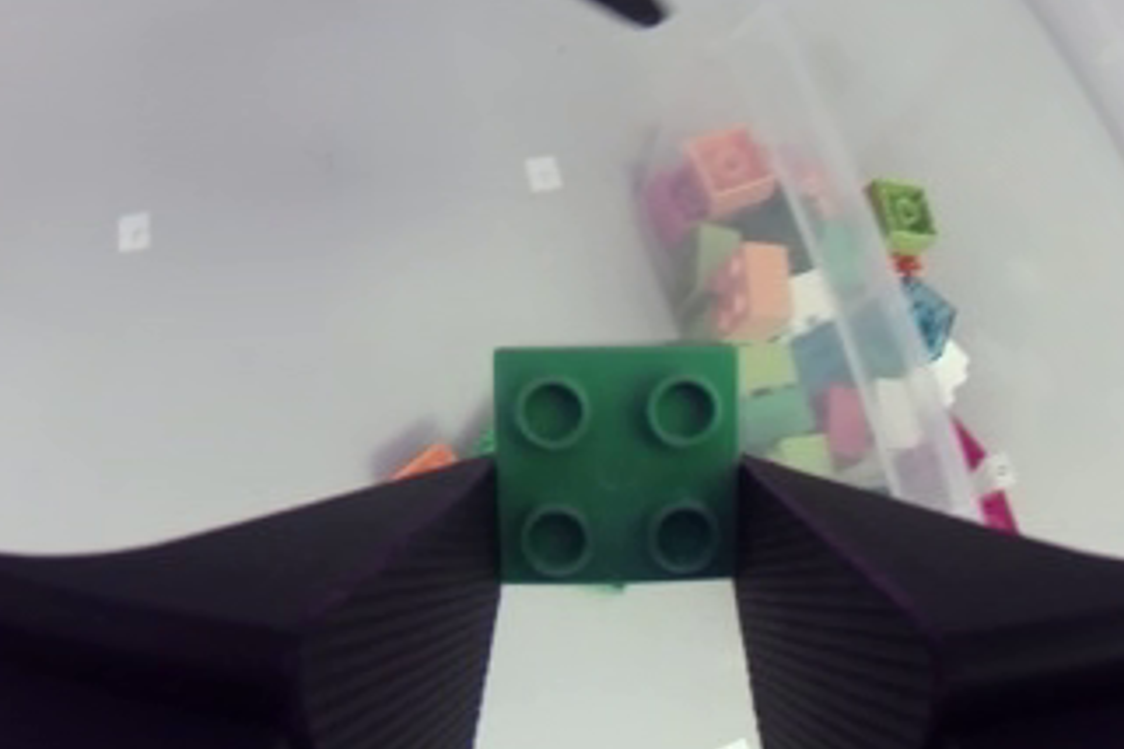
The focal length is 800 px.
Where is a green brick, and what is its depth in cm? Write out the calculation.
Position in the image: (618, 414)
Edges: (498, 465), (737, 465)
Apparent span = 737 − 498 = 239 px
True span ≈ 3.0 cm
Distance = focal length × true span / apparent span = 800 × 3.0 / 239 = 10.0 cm
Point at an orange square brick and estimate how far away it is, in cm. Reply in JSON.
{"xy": [751, 288], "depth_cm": 27.9}
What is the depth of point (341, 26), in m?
0.39
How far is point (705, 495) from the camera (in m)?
0.10
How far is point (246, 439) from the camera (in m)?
0.29
